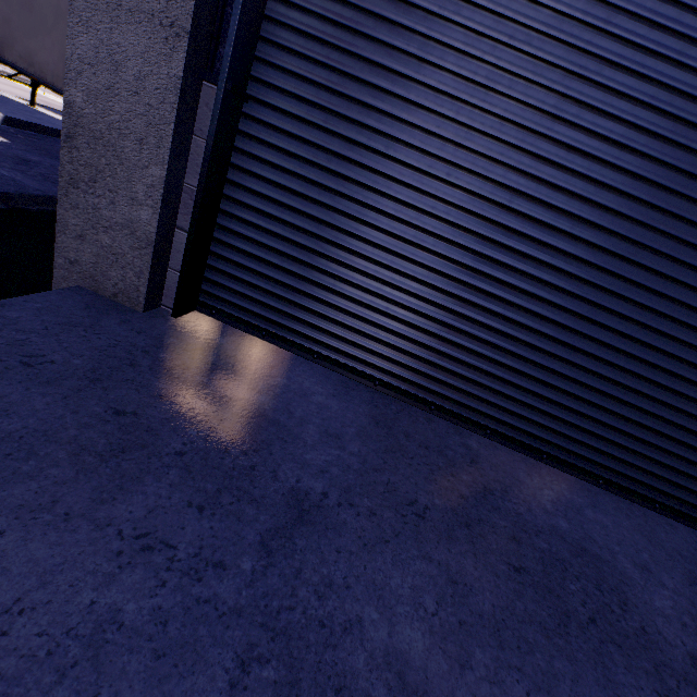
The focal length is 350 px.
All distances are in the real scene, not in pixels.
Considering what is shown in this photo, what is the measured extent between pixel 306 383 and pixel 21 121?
12.5m

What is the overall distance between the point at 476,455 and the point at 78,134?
328 cm

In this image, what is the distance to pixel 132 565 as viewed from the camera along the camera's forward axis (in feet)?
3.58

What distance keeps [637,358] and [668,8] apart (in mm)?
1946

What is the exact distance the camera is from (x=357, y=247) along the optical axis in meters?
2.44

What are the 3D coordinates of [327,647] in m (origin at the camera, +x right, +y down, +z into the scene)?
(-0.07, 0.94, 1.10)

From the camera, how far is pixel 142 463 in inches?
55.7

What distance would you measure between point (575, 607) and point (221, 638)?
1.58m

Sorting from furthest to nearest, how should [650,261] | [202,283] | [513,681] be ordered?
[202,283] → [650,261] → [513,681]

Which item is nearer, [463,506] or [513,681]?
[513,681]

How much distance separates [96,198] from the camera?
2.22 metres

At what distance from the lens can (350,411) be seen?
2.36m

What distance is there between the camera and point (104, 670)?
87cm

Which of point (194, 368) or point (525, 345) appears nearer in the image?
point (194, 368)

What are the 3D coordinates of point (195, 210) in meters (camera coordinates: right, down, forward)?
(-0.99, -0.90, 2.27)

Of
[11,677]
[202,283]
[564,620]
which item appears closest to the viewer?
[11,677]

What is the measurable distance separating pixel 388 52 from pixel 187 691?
2917mm

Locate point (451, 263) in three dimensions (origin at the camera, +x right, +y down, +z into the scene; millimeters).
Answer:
(701, -582, 2373)

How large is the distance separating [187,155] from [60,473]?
76.1 inches

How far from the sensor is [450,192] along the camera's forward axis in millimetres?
2229

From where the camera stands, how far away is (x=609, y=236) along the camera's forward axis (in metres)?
2.17

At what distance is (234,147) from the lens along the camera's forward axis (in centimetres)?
234
